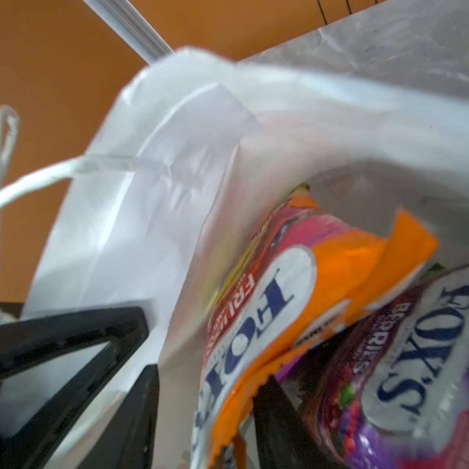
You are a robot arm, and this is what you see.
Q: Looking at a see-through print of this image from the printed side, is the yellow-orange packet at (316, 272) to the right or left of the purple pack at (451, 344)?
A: left
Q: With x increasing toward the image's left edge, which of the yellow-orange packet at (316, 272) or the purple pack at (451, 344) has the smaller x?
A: the purple pack
